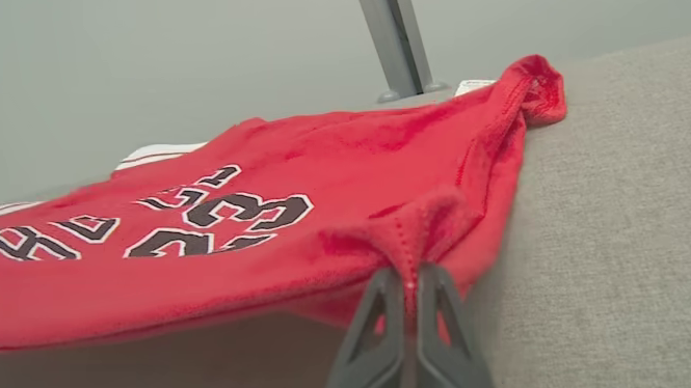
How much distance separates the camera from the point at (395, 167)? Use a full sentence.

Looking through the camera, the point at (395, 167) is about 30.4 cm away.

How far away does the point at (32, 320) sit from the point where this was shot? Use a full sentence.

From the lens, the point at (32, 320) is about 19.7 cm away.

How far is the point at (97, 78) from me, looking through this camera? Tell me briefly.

The depth of the point at (97, 78) is 88.8 cm.

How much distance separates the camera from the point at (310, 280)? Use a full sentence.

The picture puts the point at (310, 280) at a depth of 15.1 cm.

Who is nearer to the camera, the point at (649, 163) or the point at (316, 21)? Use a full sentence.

Out of the point at (649, 163) and the point at (316, 21), closest to the camera is the point at (649, 163).

